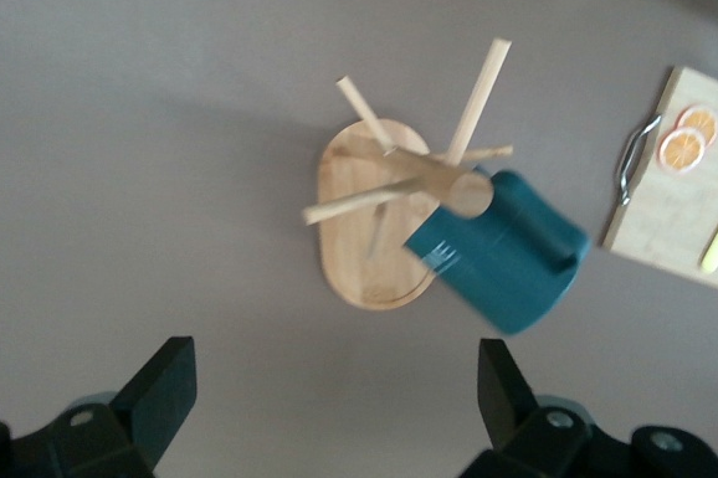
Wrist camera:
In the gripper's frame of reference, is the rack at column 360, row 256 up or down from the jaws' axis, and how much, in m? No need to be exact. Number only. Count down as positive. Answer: 0.05
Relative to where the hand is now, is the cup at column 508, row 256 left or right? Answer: right
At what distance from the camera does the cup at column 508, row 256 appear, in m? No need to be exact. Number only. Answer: 0.30
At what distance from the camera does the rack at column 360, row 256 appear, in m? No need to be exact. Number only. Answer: 0.55
